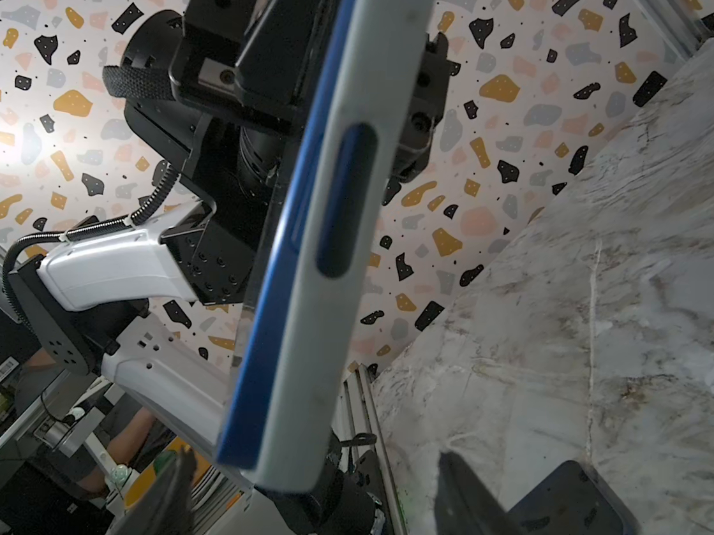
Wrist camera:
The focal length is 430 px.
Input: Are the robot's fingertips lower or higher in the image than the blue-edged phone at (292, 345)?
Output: Lower
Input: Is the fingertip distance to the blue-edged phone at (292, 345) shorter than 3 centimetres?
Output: No
